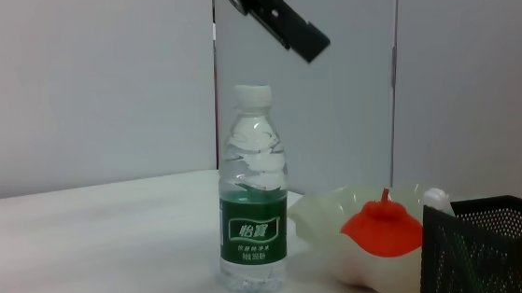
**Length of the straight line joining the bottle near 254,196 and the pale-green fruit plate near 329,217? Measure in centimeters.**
14.6 centimeters

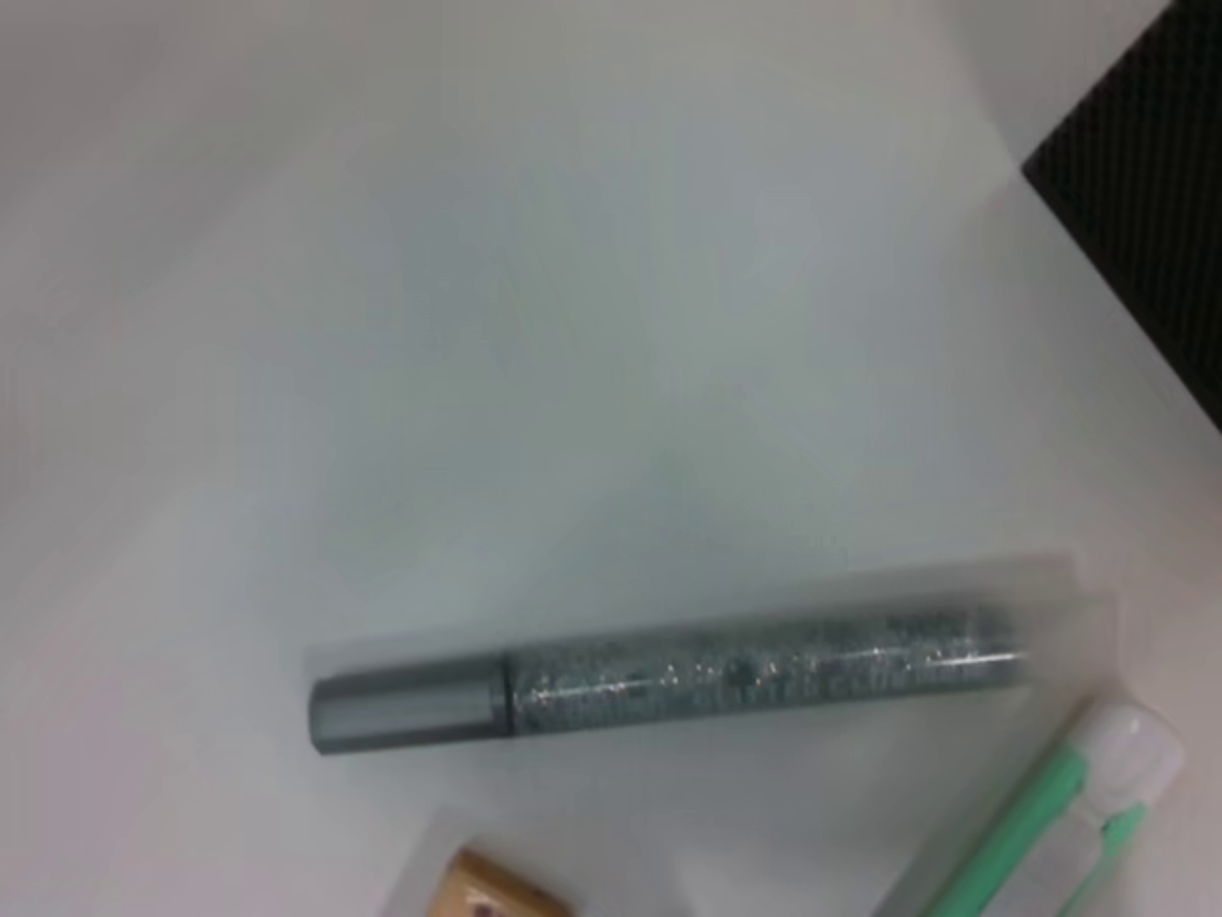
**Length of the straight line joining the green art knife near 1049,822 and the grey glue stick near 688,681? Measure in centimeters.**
6.0 centimeters

